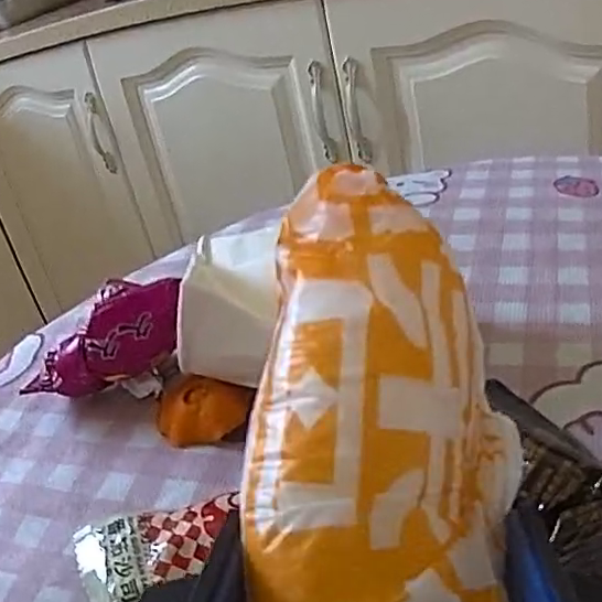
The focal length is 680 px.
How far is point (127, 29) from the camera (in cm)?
83.3
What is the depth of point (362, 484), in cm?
10.7
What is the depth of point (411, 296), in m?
0.125
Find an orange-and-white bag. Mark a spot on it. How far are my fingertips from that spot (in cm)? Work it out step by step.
Where the fingertips would meet: pixel (381, 544), depth ≈ 12.9 cm
Orange-and-white bag: pixel (382, 490), depth ≈ 10.7 cm
Ahead = object depth − fingertip depth = 10.7 − 12.9 = -2.2 cm
Right of the fingertips ≈ 0.0 cm
Down from the fingertips ≈ -1.5 cm
Total distance = √(ahead² + right² + down²) = √((-2.2)² + 0.0² + (-1.5)²) = 2.7 cm
